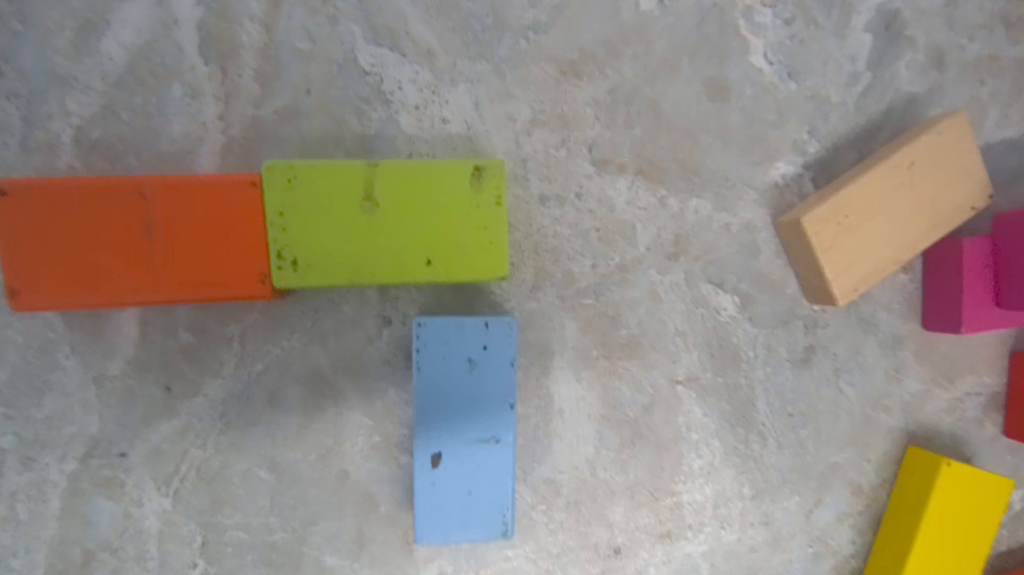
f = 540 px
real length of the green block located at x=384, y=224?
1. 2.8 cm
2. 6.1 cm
2. 6.1 cm
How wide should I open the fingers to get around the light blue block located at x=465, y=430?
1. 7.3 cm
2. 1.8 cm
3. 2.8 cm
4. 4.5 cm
3. 2.8 cm
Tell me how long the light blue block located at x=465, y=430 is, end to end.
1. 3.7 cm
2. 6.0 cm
2. 6.0 cm
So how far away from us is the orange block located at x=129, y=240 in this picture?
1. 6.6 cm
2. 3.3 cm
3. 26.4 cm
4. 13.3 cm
4. 13.3 cm
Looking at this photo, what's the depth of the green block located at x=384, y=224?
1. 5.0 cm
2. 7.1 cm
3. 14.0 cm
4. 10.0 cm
3. 14.0 cm
